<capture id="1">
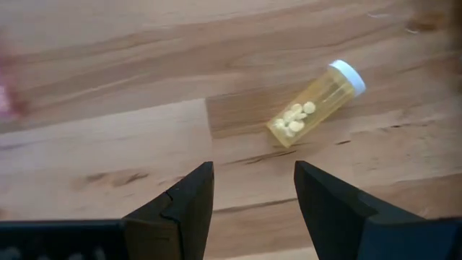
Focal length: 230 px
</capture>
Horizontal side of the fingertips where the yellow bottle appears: right
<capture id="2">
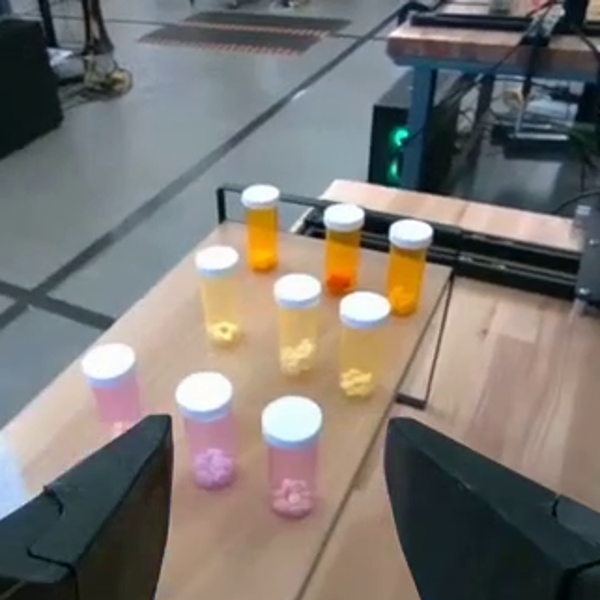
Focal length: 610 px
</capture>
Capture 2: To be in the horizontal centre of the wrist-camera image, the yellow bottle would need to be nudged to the left.
